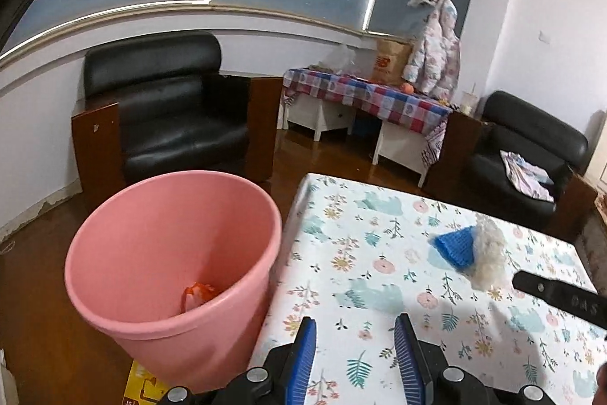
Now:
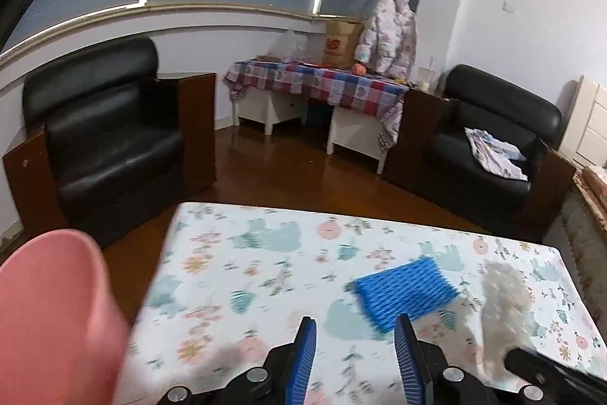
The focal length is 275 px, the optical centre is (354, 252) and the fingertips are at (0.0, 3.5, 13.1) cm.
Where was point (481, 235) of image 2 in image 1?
[517, 225]
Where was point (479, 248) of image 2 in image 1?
[516, 233]
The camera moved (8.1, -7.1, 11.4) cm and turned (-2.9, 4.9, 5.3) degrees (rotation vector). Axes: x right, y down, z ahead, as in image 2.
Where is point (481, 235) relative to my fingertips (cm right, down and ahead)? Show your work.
Match in image 1: (517, 225)
Lens distortion: too large to triangulate
Estimated depth ≈ 32.3 cm
Right of the camera ≈ 16.1 cm
Down from the camera ≈ -2.2 cm
From the fingertips = (right, down, depth) - fingertips = (16.1, -2.2, 32.3) - (0.0, 3.5, 13.1) = (16.1, -5.7, 19.2) cm
Between the fingers? no
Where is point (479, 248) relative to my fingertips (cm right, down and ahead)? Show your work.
Match in image 1: (516, 233)
Lens distortion: too large to triangulate
Estimated depth ≈ 31.0 cm
Right of the camera ≈ 15.2 cm
Down from the camera ≈ -0.4 cm
From the fingertips = (right, down, depth) - fingertips = (15.2, -0.4, 31.0) - (0.0, 3.5, 13.1) = (15.2, -3.9, 17.9) cm
Between the fingers? no
